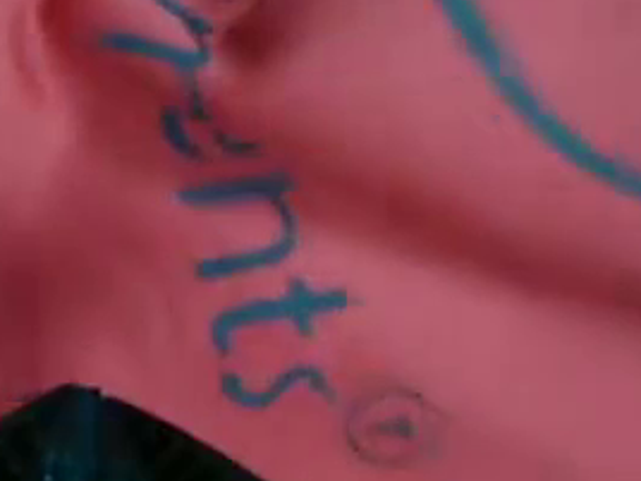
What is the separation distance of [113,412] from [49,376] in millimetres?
11

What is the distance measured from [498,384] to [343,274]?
24mm

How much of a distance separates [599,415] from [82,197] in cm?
6.9

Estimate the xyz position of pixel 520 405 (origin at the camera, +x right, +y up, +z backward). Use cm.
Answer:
(2.4, -2.0, -13.6)

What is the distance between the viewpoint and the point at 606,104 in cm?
12.5

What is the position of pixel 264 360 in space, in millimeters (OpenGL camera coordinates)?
(-7, -14, -129)

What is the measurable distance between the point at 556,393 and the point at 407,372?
0.062ft

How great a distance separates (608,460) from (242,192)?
58 millimetres

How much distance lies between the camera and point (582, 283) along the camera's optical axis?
132mm

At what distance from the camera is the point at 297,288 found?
12.6cm

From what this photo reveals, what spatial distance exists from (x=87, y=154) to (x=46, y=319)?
2.1cm

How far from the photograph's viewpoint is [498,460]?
0.452 feet

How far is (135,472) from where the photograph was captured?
11.3 cm

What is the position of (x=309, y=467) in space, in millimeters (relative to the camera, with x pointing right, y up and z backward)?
(-1, -28, -135)

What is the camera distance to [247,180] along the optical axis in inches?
4.80

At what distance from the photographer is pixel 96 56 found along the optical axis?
114mm

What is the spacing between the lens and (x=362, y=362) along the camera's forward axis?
0.130 meters

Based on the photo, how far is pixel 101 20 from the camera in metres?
0.113
